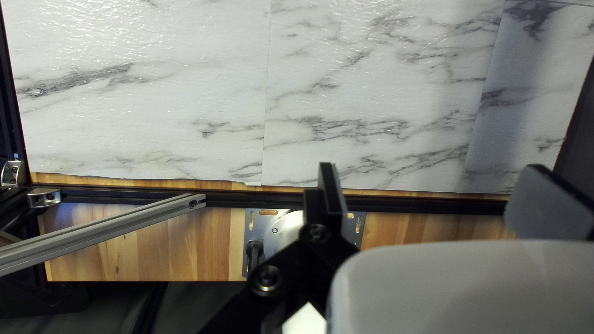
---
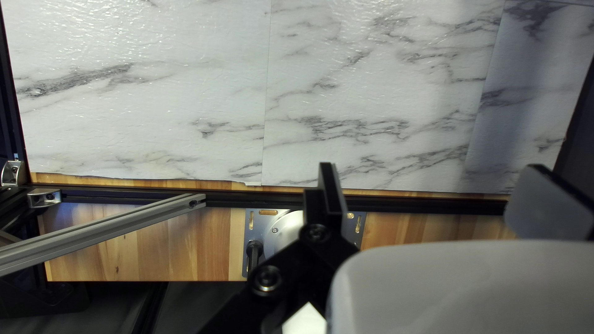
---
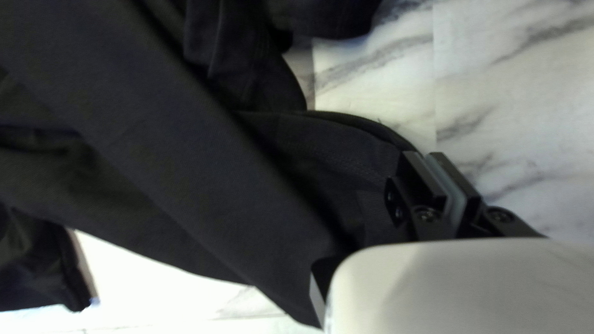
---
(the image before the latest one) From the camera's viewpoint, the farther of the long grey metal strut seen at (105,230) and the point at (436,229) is the point at (436,229).
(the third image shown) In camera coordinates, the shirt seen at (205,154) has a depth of 18.8cm.
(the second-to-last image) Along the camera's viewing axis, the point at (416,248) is 7.6cm out.
